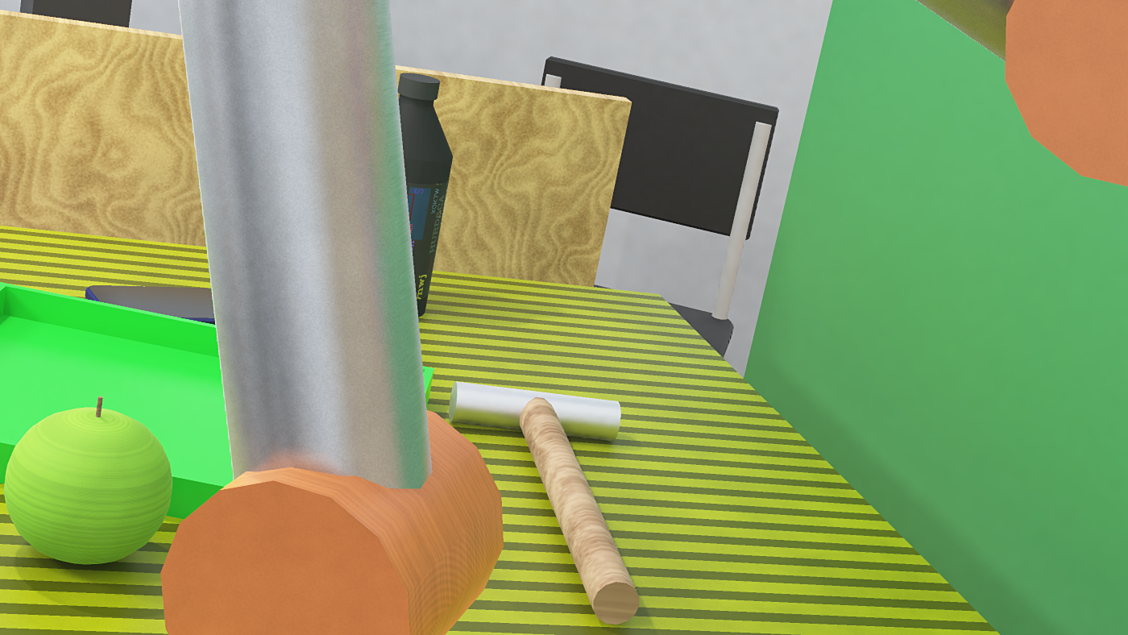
Looking at this photo, is the hammer at (561, 477) or the spot at (410, 594) farther from where the picture was taken? The hammer at (561, 477).
Looking at this photo, is the spot at (101, 292) or the spot at (489, 243) farther from where the picture was taken? The spot at (489, 243).
Looking at this photo, is the spot at (709, 65) or the spot at (575, 517) farther from where the picture was taken? The spot at (709, 65).
How far from the camera would you say the spot at (177, 495) is? A rough figure will do. Roughly 980 mm.
Could you check if the spot at (25, 519) is closer to the camera than 2200 mm? Yes.
How far is the spot at (575, 517) away from the spot at (709, 65)? A rough figure will do. Roughly 3398 mm.
